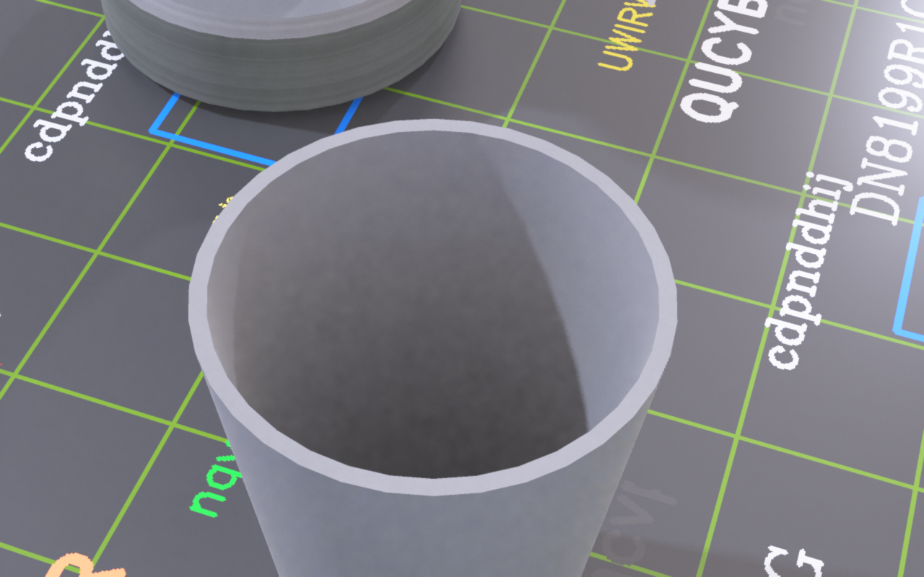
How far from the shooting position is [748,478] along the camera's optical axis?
1.183 ft

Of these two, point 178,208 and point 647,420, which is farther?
point 178,208

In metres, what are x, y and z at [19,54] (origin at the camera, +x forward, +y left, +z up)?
(0.452, 0.133, 0.071)

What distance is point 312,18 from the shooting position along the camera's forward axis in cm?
41.3

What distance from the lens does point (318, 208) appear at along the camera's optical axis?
27.6 centimetres

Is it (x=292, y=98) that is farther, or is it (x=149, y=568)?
(x=292, y=98)

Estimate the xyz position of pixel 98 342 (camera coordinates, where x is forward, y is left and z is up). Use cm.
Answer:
(38.2, 9.3, -1.4)

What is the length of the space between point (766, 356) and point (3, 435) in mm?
191

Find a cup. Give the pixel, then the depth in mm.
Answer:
(432, 350), 313 mm

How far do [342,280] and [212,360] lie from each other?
0.189ft

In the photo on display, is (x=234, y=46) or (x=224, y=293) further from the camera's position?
(x=234, y=46)

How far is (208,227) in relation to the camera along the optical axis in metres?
0.409

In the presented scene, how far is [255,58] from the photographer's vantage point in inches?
16.44

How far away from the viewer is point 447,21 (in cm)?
45.1

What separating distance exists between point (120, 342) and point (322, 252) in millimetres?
118

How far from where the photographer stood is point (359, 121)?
43.7 cm

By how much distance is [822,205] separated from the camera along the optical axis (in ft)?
1.375

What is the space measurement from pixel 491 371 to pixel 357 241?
0.045 meters
